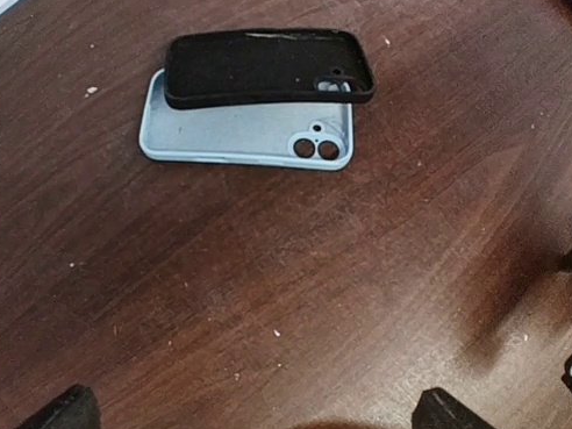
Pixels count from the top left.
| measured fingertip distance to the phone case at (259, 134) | 21 cm. |
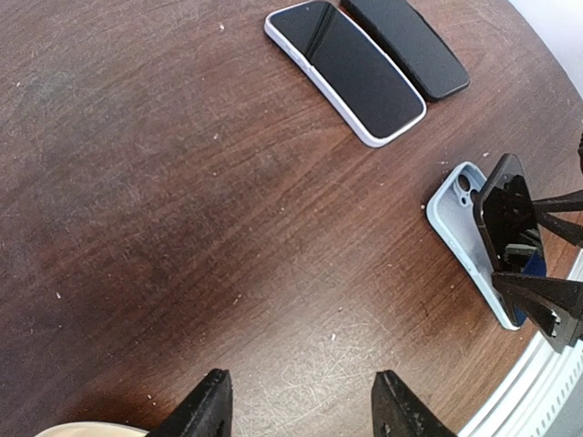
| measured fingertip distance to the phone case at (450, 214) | 20 cm. |
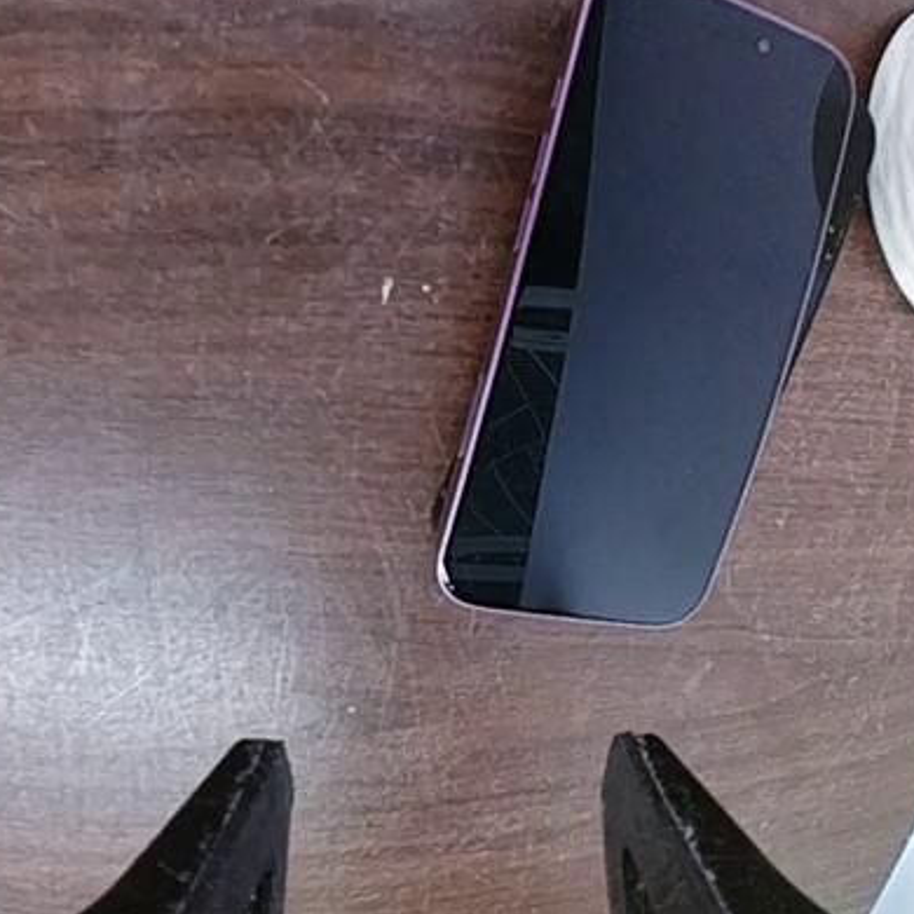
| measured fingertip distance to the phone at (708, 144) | 14 cm. |
